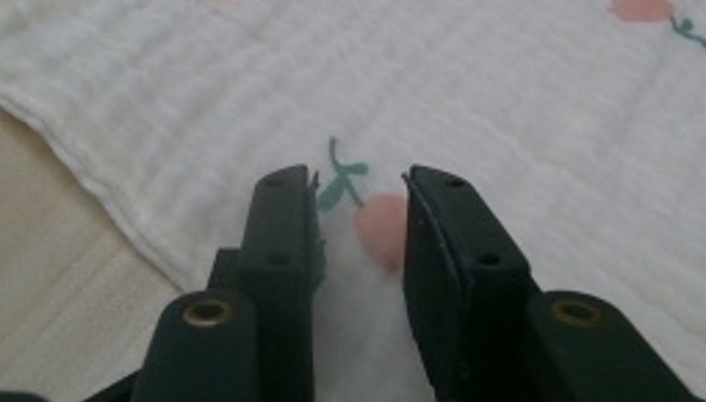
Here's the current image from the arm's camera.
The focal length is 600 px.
Input: The surface at x=577, y=289 to the surface at x=9, y=29, how far?
A) 135 millimetres
B) 80 millimetres
Output: A)
Input: Camera-to-surface at x=106, y=156 range?
A) 119 millimetres
B) 29 millimetres
C) 59 millimetres
Output: A)
Input: How far is the surface at x=311, y=126 from me, looking through this camera?
A) 131 millimetres
B) 85 millimetres
C) 203 millimetres
D) 55 millimetres
Output: A)
Input: Quick one: depth of the surface at x=577, y=289?
A) 278 millimetres
B) 124 millimetres
C) 185 millimetres
Output: B)
Input: From the surface at x=173, y=248, how far is the surface at x=311, y=126?
A) 21 millimetres
B) 40 millimetres
Output: B)
Input: the depth at the surface at x=452, y=181?
A) 194 millimetres
B) 95 millimetres
C) 46 millimetres
Output: B)
Input: Estimate the camera's range to the surface at x=9, y=29.
A) 129 millimetres
B) 73 millimetres
C) 228 millimetres
D) 405 millimetres
Output: A)
